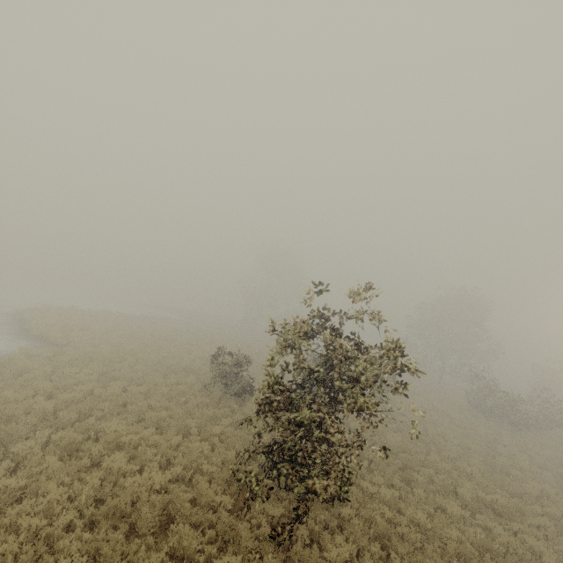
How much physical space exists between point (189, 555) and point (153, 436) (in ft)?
15.4

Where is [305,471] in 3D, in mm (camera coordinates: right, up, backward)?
(575, -4506, -6691)

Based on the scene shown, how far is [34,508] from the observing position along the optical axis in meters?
6.20

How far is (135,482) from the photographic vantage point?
8.08 m

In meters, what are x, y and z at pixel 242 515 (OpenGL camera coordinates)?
(-1.10, -6.56, -7.91)

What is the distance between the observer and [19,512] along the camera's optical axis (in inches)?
237

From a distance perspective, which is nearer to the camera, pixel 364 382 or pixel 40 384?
pixel 364 382

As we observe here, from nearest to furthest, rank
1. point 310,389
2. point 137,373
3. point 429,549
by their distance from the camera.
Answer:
point 310,389 < point 429,549 < point 137,373

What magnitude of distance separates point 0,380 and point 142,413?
6.01 metres

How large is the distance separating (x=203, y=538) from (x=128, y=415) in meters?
6.61

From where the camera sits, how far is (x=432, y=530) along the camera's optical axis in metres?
8.70

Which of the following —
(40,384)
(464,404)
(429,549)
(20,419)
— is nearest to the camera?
(429,549)

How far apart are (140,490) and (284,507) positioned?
4200 millimetres

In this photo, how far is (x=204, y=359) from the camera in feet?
77.5

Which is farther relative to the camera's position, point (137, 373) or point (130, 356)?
point (130, 356)

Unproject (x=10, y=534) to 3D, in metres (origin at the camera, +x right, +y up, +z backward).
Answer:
(-5.69, -5.32, -5.92)

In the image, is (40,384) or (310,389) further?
(40,384)

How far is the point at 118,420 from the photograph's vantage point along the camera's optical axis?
1043cm

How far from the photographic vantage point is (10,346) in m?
17.4

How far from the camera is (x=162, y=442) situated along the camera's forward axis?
993 centimetres
